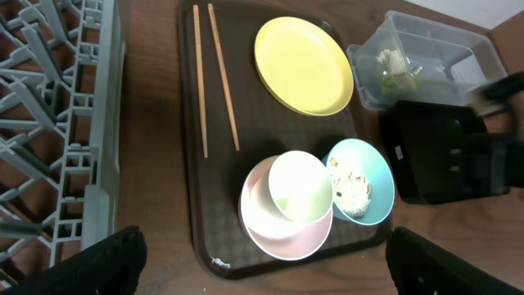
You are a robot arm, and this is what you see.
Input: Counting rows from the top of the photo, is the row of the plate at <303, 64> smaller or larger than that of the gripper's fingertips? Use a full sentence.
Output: The row number is smaller for the plate at <303, 64>.
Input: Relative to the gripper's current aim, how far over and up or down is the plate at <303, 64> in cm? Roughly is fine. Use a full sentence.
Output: The planar move that aligns the end effector with the plate at <303, 64> is 7 centimeters right and 0 centimeters up.
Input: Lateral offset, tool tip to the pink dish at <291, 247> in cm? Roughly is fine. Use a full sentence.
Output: The side-to-side move that centers the gripper on the pink dish at <291, 247> is 3 centimeters right.
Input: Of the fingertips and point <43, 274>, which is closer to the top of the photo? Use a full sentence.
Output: The fingertips are closer to the top edge than point <43, 274>.
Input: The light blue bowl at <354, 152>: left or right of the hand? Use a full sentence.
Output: Aligning the TCP with the light blue bowl requires a shift to the right.
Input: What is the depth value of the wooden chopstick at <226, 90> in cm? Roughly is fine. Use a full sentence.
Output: From the viewpoint of this photo, the wooden chopstick at <226, 90> is 37 centimeters away.
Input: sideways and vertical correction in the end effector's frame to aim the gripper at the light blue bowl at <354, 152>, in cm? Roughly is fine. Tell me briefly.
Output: Shift 14 centimeters right and 11 centimeters down.
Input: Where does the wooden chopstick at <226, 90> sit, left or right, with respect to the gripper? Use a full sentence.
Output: The lateral correction needed for the wooden chopstick at <226, 90> is to the left.
